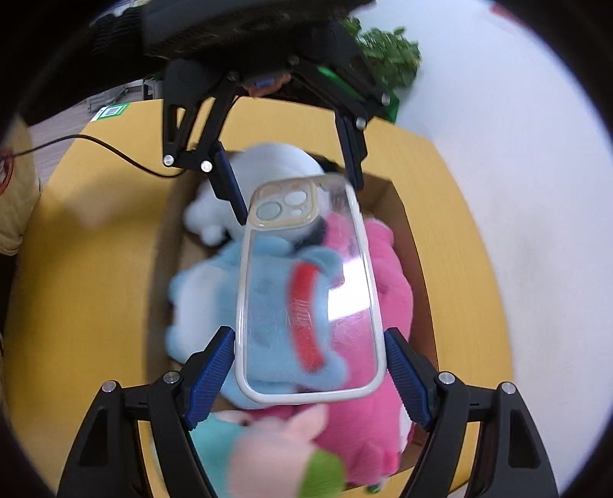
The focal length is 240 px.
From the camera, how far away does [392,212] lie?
17.55 inches

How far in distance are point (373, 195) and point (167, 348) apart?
0.464m

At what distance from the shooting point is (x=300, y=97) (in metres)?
0.973

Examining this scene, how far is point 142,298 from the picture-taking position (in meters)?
0.285

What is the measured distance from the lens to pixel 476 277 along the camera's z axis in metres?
0.520

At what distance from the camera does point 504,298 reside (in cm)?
51.9

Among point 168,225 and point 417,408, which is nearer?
point 417,408

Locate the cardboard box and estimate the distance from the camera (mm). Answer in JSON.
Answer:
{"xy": [406, 230], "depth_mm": 408}

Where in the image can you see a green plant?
(387, 54)

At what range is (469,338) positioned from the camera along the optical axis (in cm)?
43.0

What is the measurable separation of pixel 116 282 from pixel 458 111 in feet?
3.759

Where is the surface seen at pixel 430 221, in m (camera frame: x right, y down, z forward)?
(0.316, -0.108, 0.540)

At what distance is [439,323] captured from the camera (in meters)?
0.418

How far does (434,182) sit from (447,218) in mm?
141

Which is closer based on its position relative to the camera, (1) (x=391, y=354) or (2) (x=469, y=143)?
(1) (x=391, y=354)

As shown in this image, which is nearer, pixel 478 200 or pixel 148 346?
pixel 148 346

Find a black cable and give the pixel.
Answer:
(123, 157)

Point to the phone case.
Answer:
[306, 307]

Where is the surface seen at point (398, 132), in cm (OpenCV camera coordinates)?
(33.8, -48.7, 72.3)

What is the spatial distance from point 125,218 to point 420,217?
0.642 metres

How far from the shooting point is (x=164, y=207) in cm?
35.2
